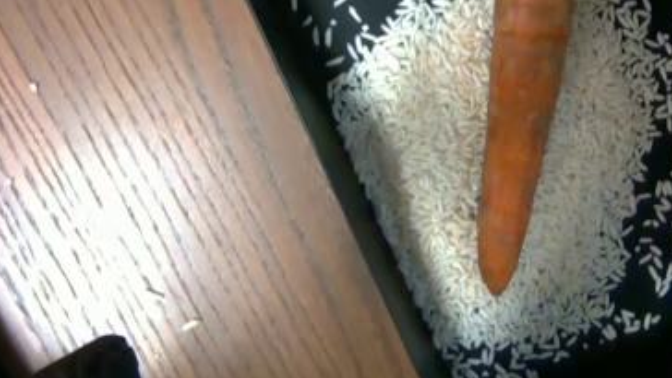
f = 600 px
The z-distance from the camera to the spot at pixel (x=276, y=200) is 23 centimeters.
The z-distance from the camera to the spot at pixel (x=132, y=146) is 23 centimeters.
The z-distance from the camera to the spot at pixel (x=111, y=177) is 23 centimeters.
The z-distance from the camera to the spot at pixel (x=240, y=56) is 22 centimeters.
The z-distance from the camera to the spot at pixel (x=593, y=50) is 22 centimeters.
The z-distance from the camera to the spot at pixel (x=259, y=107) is 23 centimeters.
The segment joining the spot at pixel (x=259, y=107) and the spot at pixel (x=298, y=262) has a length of 6 centimeters.
